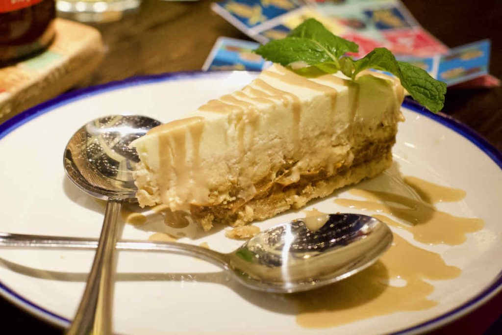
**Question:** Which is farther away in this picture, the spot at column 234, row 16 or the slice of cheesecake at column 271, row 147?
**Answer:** The farther one is the spot at column 234, row 16.

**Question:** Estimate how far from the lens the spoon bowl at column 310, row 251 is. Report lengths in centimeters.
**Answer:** That's 26.6cm.

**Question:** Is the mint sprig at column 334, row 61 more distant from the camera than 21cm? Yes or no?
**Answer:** yes

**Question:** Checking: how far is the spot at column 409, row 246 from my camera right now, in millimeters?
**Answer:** The spot at column 409, row 246 sits about 286mm away.

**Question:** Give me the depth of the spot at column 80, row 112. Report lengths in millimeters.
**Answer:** It's about 340mm away.

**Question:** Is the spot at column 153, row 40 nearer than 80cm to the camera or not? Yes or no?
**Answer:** yes

